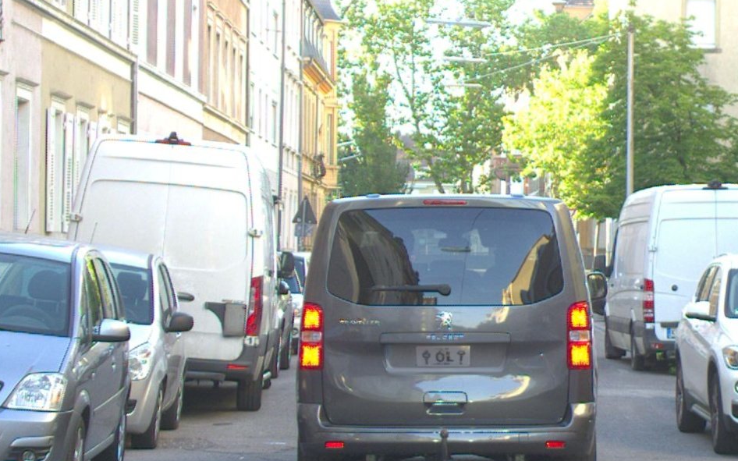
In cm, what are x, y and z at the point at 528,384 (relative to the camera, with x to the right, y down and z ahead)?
(93, 89, 1558)

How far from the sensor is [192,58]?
181 ft

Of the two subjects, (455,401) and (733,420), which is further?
(733,420)

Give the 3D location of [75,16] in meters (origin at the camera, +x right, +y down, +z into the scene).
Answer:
(-4.33, -3.13, 39.79)

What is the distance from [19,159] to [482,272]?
20733 mm

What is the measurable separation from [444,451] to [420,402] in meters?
0.34

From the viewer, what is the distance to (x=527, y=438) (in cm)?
1552

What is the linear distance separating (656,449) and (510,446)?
6.47 m

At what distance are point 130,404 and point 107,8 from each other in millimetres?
26833

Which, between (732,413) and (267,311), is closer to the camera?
(732,413)

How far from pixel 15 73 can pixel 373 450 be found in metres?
20.2

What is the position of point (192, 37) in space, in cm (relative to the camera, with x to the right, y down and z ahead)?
(-360, -389, 5478)

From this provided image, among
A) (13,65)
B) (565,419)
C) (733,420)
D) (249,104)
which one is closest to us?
(565,419)

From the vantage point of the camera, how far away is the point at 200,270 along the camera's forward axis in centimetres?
2531

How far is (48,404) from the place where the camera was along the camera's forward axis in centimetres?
1574

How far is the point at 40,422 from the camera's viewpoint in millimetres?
15571

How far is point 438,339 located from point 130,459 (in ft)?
12.1

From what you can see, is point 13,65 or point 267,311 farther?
point 13,65

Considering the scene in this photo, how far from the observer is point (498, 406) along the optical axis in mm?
15543

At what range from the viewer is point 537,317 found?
51.1 ft

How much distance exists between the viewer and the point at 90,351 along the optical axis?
16151 millimetres

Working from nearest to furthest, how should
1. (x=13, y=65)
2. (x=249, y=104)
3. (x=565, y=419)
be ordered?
(x=565, y=419) < (x=13, y=65) < (x=249, y=104)

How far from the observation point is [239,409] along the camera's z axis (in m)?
27.0
